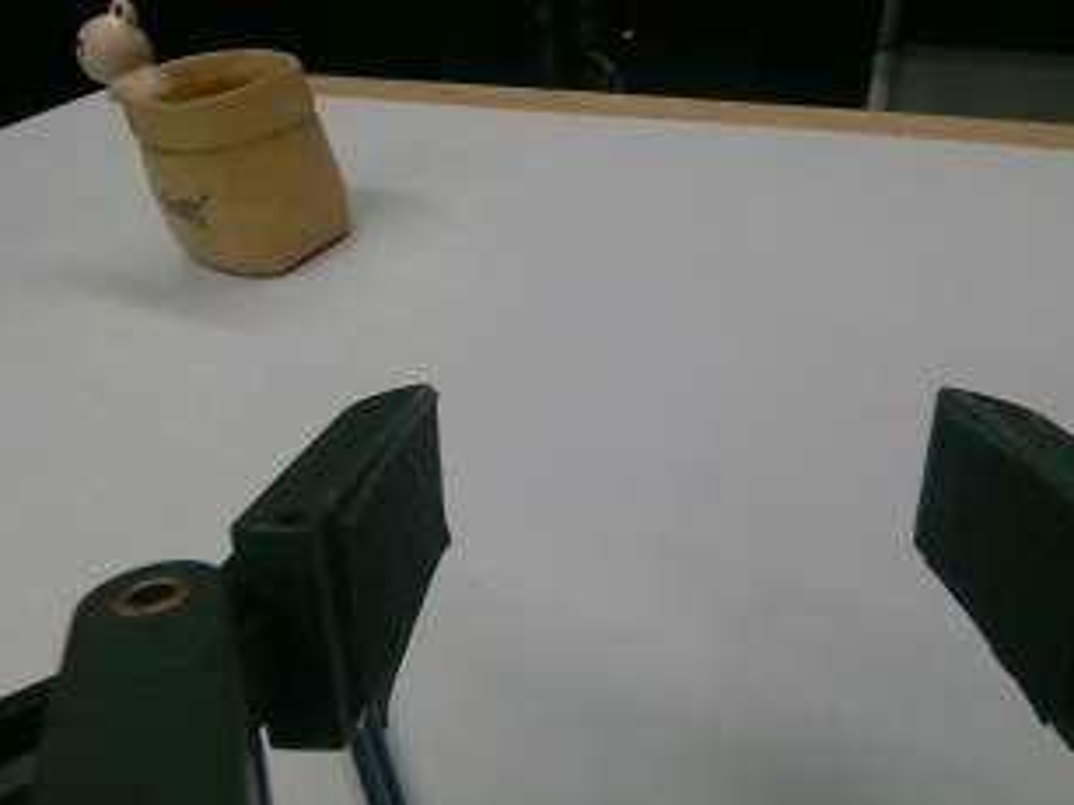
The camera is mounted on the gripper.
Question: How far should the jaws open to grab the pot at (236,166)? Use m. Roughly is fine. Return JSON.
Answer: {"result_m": 0.08}

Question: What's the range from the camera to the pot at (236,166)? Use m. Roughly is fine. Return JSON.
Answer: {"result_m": 0.30}

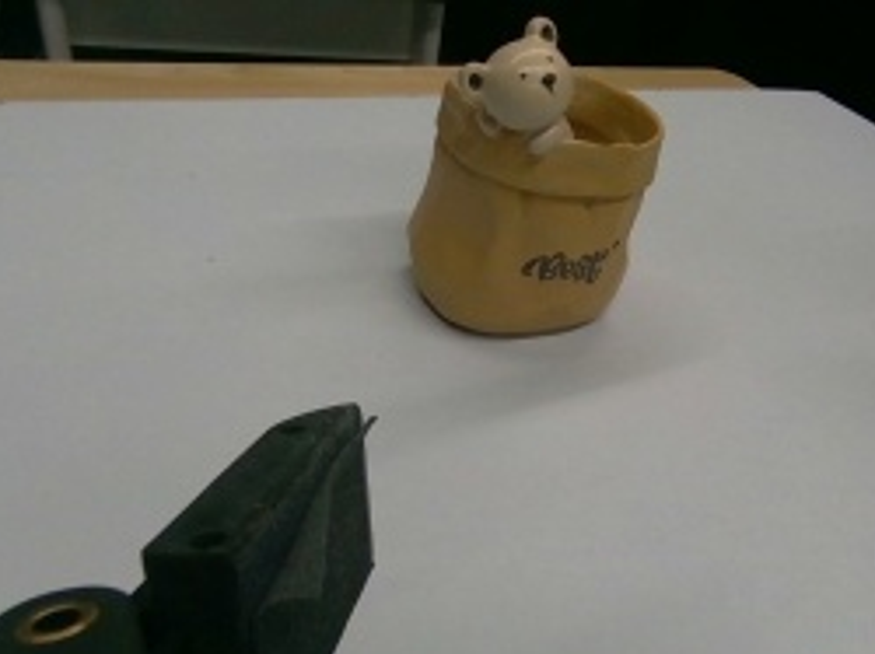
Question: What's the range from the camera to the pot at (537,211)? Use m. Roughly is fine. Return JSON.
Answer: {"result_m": 0.25}

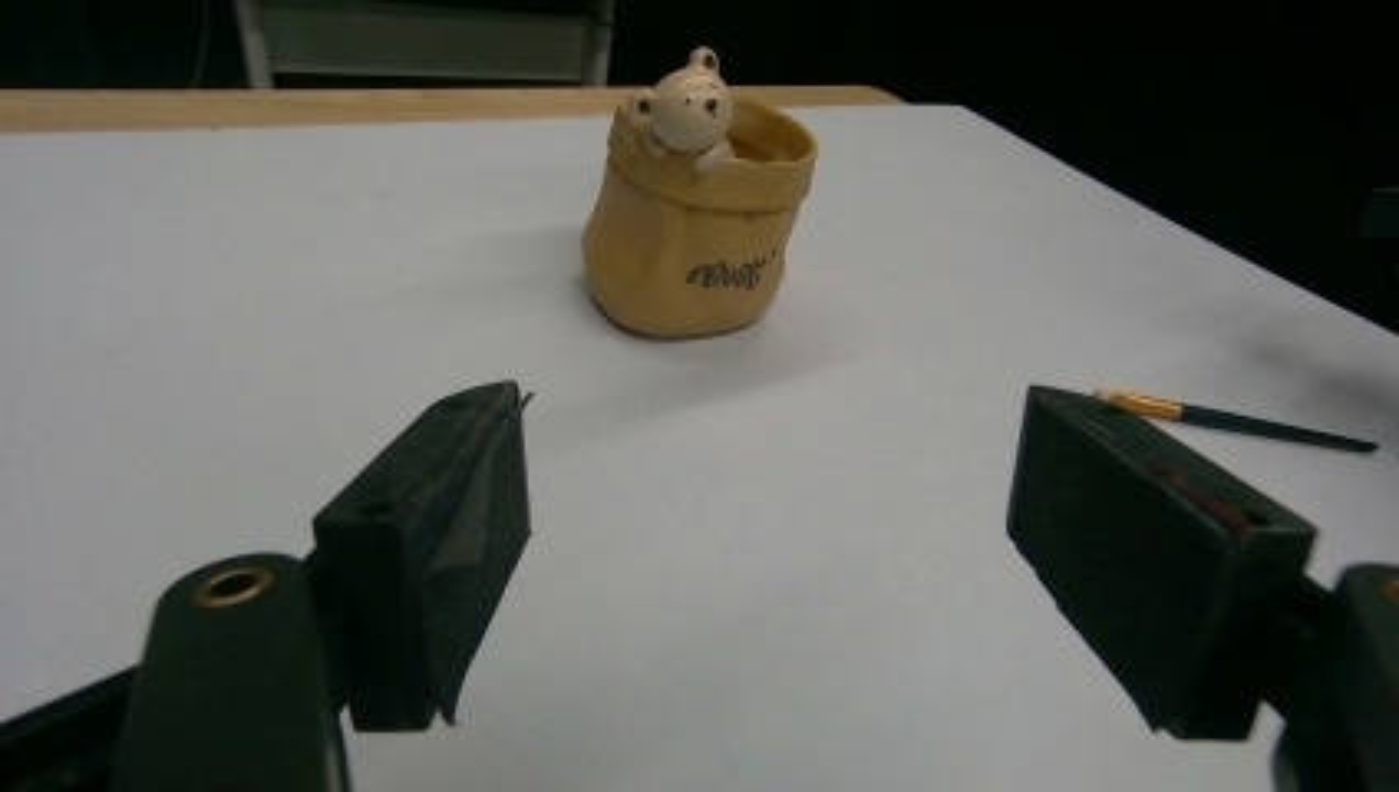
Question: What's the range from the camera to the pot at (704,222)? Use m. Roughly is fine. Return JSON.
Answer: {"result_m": 0.26}

